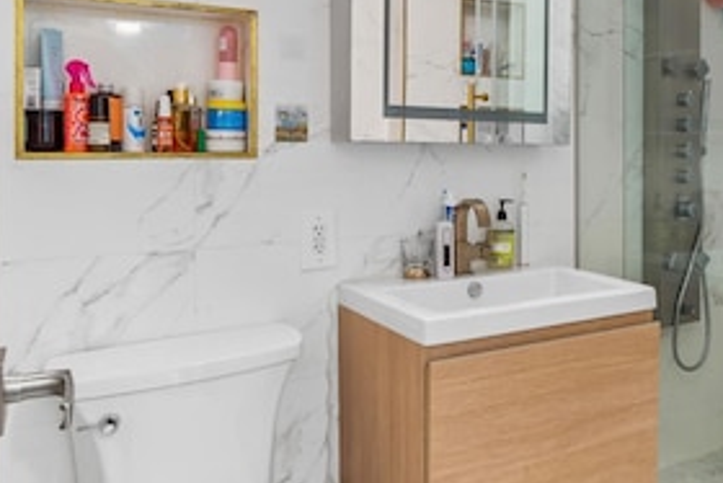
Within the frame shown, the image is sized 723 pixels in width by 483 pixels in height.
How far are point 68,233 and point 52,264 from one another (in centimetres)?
7

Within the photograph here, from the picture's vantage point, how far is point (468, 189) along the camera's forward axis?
2197 millimetres

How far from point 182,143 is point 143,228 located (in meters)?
0.20

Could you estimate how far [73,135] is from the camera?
1.78m

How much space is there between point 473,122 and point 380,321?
0.61 meters

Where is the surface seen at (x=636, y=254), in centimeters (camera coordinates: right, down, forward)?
(76, 4, 219)

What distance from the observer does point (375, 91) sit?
77.3 inches

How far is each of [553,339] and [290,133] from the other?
2.54 ft

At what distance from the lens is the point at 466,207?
2.16m

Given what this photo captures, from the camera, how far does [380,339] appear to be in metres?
1.81

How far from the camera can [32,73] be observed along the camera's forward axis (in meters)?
1.77

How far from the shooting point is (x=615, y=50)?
221cm

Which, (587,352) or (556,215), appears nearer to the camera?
(587,352)

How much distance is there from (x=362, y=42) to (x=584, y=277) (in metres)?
0.82

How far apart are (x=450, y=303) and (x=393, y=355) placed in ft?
1.20

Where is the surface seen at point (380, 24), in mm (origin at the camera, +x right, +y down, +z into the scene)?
(51, -518, 1965)

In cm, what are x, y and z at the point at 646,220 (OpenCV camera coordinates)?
(78, -5, 215)

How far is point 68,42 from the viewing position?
181 cm

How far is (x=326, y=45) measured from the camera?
200 cm

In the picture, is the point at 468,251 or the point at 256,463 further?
the point at 468,251

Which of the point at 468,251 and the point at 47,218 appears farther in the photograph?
the point at 468,251
